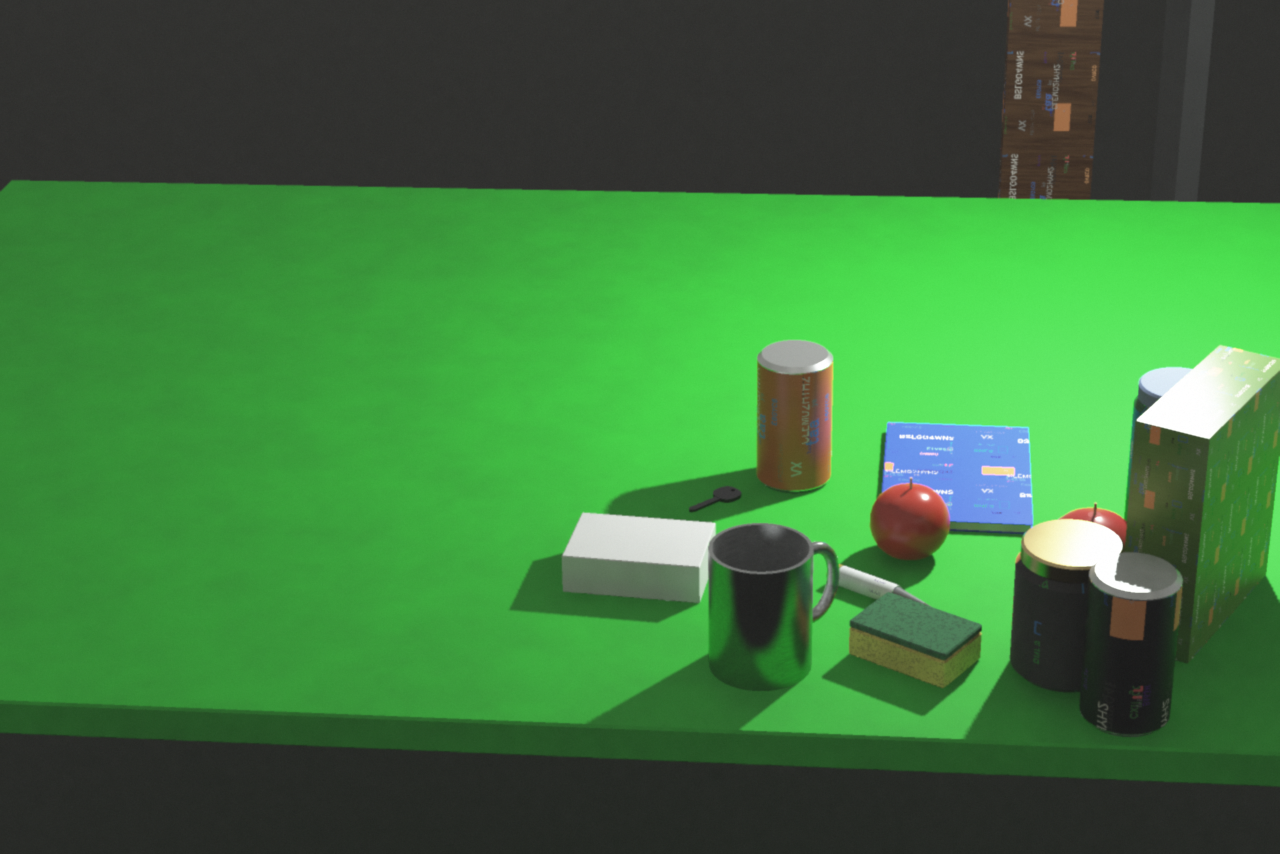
(1) How far is the marker at (870, 584) from me, looking through this camera?
A. 2.76 metres B. 1.90 metres
Solution: B.
(2) Please report the distance between the lens and the surface at (667, 403).
A. 2.25 metres B. 7.14 metres C. 12.73 metres D. 4.01 metres
Solution: A.
(3) Between the key at (718, 496) and the surface at (667, 403), how far is it?
A. 0.20 metres B. 0.11 metres
Solution: A.
(4) The sponge at (915, 639) from the marker at (870, 584), distance?
A. 0.08 metres B. 0.12 metres
Solution: B.
